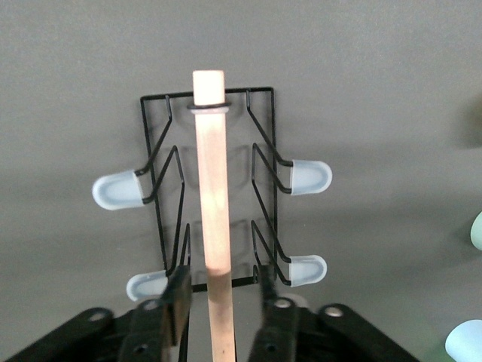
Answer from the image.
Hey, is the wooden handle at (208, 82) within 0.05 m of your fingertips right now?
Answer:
nope
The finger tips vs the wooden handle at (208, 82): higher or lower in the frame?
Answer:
lower
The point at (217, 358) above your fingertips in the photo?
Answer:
nope
